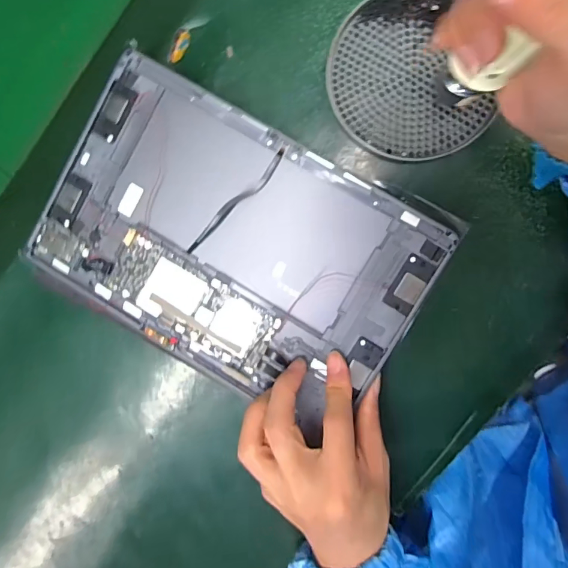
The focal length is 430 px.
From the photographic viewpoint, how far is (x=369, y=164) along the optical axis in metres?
0.286

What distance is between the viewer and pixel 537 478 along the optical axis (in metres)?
0.282

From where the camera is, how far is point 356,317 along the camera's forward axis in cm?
29.3

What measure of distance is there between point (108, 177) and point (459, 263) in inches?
10.07

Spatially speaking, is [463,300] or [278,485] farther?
[463,300]

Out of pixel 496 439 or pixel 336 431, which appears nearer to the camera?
pixel 336 431

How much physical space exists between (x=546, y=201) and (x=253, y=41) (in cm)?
23.2

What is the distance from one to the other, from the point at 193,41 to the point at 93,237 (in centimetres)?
16.1

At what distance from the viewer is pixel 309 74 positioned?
28.4 centimetres

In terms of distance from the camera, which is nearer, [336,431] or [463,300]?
[336,431]

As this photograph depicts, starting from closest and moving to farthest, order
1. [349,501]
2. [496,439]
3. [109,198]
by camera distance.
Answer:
1. [349,501]
2. [109,198]
3. [496,439]

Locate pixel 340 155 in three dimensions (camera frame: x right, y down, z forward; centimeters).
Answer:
(4.0, -9.2, 28.8)

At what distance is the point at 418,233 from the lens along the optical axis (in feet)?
0.901

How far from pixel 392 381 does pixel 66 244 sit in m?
0.254

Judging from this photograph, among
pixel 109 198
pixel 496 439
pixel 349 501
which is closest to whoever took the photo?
pixel 349 501

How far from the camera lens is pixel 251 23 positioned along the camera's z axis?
28.0cm

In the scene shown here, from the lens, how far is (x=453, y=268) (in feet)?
0.999

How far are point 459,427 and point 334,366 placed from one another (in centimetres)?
10.9

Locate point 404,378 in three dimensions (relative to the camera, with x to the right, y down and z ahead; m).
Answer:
(0.086, 0.063, 0.320)

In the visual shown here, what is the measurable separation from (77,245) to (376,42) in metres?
0.254

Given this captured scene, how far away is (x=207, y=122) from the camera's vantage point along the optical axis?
0.275 m

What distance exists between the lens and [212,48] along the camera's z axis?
0.287 metres

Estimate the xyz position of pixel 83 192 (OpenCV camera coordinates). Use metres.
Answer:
(-0.144, -0.067, 0.298)
